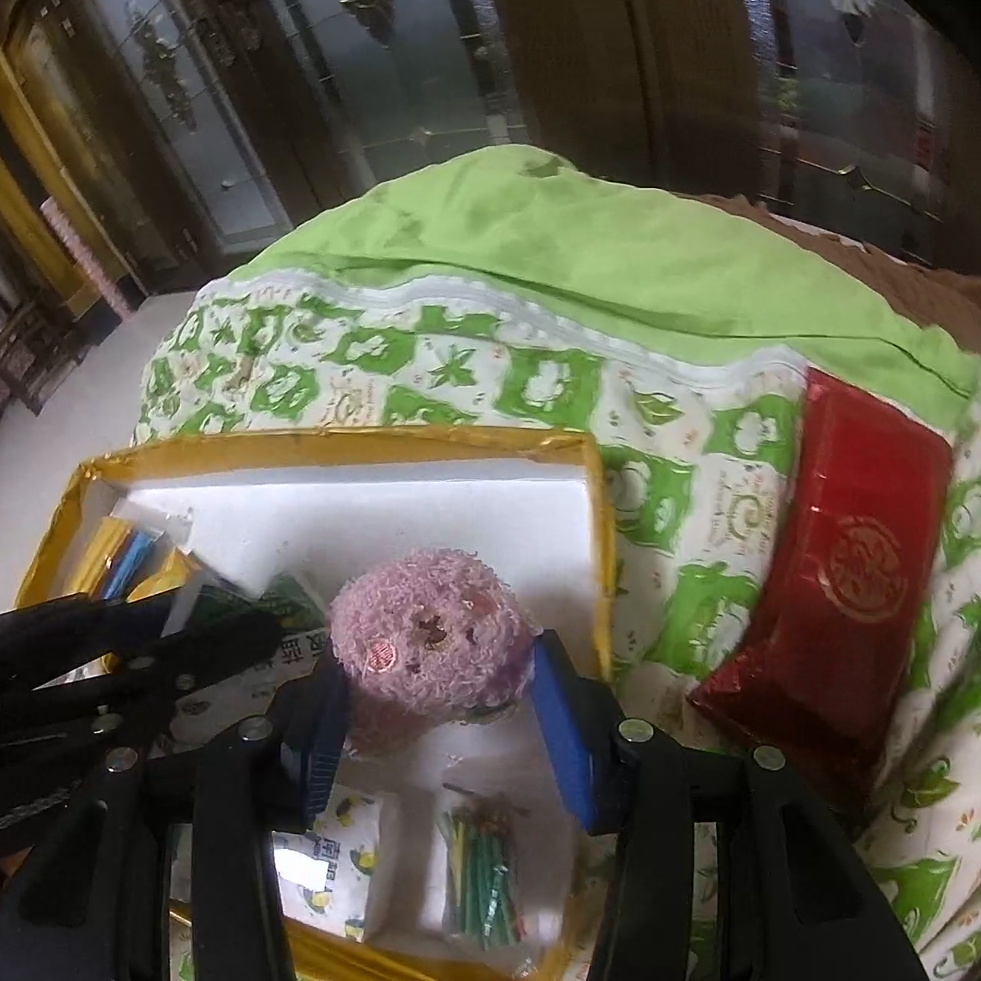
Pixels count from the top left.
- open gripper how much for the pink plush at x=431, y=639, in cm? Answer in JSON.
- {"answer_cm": 4.4}
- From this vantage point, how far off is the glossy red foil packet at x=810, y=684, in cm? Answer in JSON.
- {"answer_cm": 10.3}
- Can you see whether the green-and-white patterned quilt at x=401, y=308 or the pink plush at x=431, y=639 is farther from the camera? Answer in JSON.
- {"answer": "green-and-white patterned quilt"}
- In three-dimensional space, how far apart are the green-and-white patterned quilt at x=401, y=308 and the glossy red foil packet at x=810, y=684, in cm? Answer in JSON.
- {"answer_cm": 24.3}
